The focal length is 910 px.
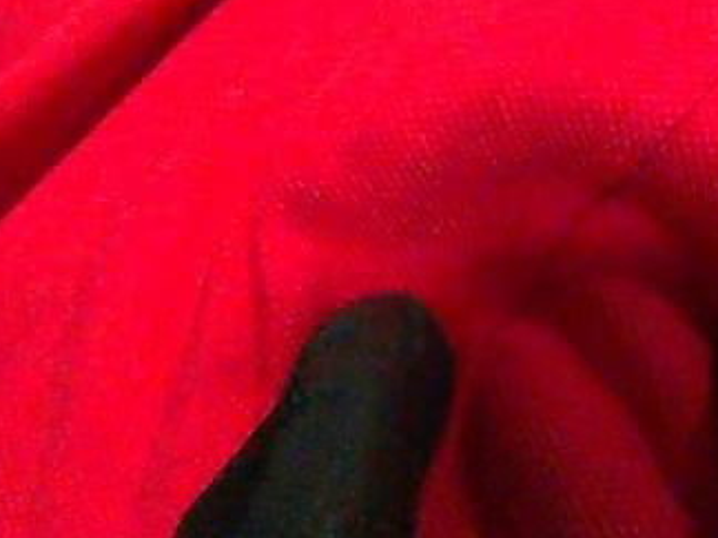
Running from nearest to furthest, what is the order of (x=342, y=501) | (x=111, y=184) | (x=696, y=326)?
(x=342, y=501)
(x=696, y=326)
(x=111, y=184)

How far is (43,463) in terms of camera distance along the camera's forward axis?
10.9 cm

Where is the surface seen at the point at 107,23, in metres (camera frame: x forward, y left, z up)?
(0.129, 0.034, 0.034)

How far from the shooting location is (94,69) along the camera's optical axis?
0.130m

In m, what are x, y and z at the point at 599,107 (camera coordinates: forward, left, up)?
(0.089, -0.024, 0.016)

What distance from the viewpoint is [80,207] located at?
128mm

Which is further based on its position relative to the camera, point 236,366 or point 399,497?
point 236,366

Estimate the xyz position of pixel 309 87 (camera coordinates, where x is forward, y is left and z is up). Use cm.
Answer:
(11.9, 0.6, 2.4)

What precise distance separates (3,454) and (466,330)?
0.186ft

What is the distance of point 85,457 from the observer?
10.7 centimetres

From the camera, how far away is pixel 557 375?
0.096 m

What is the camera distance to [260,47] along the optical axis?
0.420 feet

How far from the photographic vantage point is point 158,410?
0.108 metres

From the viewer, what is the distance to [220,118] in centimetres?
12.3

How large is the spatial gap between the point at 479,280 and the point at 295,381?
27 mm

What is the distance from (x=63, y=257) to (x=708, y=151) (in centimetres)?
8.3

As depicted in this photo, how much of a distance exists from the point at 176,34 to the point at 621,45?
6.9 cm

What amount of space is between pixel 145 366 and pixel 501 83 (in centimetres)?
5.4

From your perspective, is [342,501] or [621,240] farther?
[621,240]

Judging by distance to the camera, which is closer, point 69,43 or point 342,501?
point 342,501

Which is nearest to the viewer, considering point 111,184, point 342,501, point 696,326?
point 342,501

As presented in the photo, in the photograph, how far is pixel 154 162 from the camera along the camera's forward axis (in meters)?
0.126

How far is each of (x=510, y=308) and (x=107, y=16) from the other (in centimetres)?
7.0
